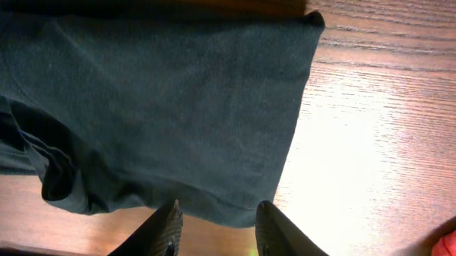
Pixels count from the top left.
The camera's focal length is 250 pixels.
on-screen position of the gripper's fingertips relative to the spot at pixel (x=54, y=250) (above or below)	above
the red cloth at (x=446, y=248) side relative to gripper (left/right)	right
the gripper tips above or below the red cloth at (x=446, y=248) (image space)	above
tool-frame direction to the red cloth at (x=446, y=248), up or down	down
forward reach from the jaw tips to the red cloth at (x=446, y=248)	0.091 m
